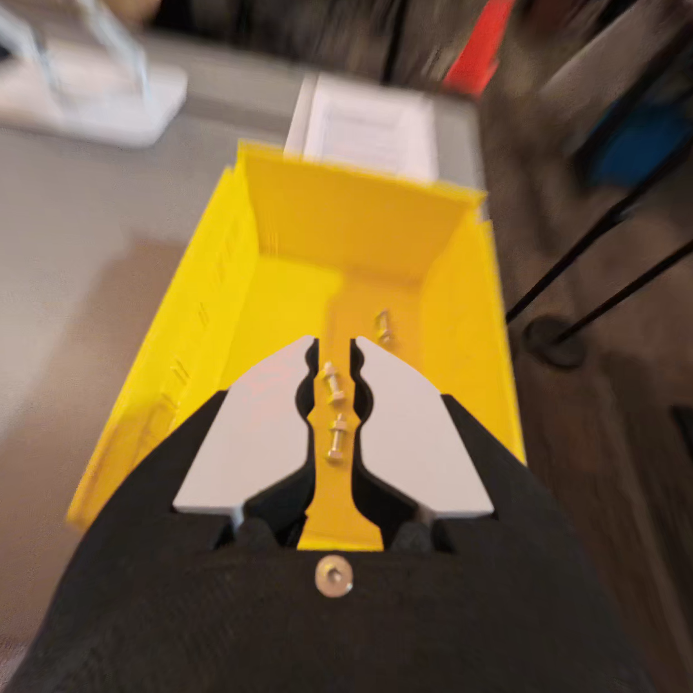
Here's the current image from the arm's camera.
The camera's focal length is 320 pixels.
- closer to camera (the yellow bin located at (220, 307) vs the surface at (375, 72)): The yellow bin located at (220, 307).
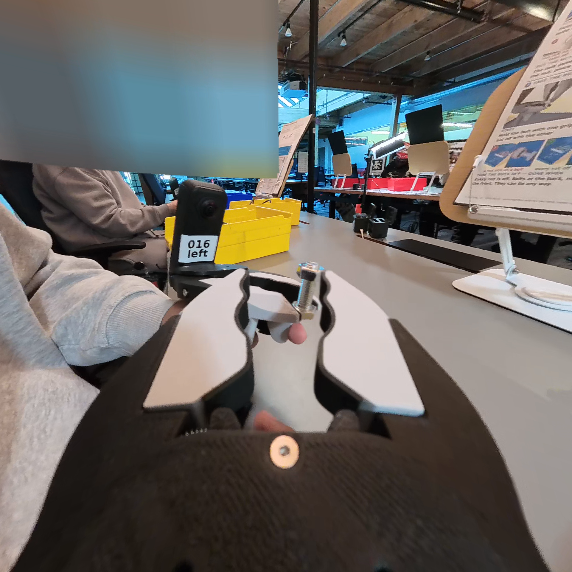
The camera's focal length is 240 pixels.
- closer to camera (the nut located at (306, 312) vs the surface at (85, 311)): The nut located at (306, 312).
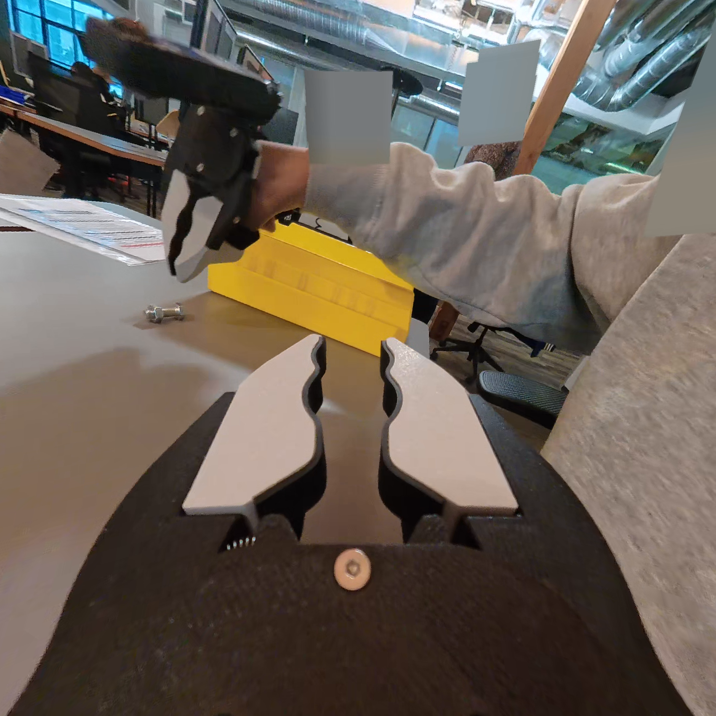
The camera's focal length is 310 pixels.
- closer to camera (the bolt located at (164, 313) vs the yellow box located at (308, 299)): The bolt.
